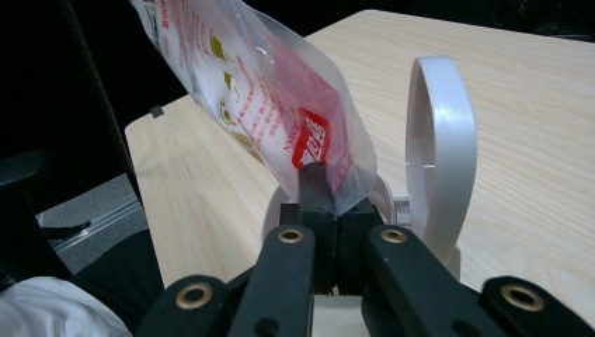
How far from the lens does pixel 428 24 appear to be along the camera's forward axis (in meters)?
0.565

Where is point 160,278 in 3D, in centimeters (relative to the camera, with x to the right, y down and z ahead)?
(-17.5, 14.2, 39.1)

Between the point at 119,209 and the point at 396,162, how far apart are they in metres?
1.343

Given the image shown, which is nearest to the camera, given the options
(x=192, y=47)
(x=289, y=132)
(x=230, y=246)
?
(x=289, y=132)

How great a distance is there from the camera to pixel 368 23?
2.100ft

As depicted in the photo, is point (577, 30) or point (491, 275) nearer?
point (491, 275)

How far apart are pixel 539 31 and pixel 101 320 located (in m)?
2.048

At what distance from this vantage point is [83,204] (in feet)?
4.635

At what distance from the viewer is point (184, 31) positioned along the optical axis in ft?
0.435

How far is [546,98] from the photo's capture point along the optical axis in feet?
1.130

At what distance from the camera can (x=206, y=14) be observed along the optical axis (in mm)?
111

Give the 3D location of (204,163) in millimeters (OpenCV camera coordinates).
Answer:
(-127, -6, 419)

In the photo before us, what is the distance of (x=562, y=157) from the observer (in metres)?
0.282

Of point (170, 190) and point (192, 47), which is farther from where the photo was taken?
point (170, 190)

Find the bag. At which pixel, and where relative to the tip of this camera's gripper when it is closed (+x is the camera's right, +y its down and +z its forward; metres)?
[260,90], offset (-0.023, -0.036, 0.004)

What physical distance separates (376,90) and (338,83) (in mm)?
378

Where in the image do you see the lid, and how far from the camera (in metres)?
(439, 141), 0.108 metres

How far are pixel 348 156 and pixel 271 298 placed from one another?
52 mm

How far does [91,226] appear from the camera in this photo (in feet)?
4.236
